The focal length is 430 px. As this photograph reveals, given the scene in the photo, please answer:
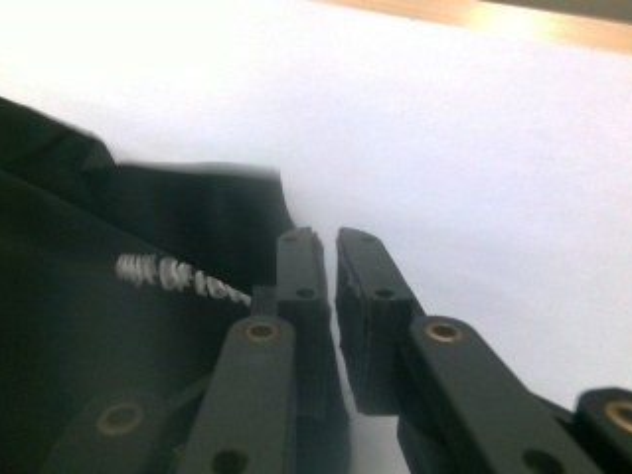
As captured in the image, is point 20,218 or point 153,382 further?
point 20,218

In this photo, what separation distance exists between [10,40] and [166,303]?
0.26 meters

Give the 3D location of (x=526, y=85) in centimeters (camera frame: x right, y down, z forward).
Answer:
(11.7, -8.5, 24.7)

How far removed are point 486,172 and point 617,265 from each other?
6.3 cm

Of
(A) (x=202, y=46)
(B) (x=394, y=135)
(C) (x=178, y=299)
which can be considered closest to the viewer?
(C) (x=178, y=299)

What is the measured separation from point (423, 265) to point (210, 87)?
6.20 inches

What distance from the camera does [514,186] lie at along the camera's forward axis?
0.643 ft

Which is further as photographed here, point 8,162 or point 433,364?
point 8,162

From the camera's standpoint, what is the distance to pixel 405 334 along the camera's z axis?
0.239ft

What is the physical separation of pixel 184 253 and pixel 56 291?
0.143 ft

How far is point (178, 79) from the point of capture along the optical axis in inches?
9.63

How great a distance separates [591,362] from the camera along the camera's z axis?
145 mm

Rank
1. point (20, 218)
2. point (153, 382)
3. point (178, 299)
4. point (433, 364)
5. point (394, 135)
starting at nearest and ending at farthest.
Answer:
point (433, 364) → point (153, 382) → point (178, 299) → point (20, 218) → point (394, 135)

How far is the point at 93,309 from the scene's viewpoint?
0.13 meters

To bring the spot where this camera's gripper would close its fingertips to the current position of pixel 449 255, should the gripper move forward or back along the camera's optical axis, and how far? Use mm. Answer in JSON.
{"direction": "forward", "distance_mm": 58}

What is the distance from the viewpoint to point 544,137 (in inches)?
8.60

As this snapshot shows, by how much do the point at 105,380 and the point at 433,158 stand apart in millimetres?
165

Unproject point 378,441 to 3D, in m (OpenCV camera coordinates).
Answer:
(0.015, 0.051, 0.108)

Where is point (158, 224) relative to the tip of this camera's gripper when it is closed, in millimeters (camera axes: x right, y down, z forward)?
(-60, -11, 44)

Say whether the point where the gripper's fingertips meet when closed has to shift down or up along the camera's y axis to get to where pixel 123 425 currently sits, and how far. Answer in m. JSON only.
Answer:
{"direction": "down", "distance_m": 0.018}

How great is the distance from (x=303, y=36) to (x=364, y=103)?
0.268ft

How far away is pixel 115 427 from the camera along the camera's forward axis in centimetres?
5.2

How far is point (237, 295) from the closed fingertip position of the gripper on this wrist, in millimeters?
35

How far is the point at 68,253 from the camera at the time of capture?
5.96 inches

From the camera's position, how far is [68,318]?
0.13 metres

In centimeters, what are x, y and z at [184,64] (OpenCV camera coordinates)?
(-8.0, -10.5, 25.6)

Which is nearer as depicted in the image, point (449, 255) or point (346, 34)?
point (449, 255)
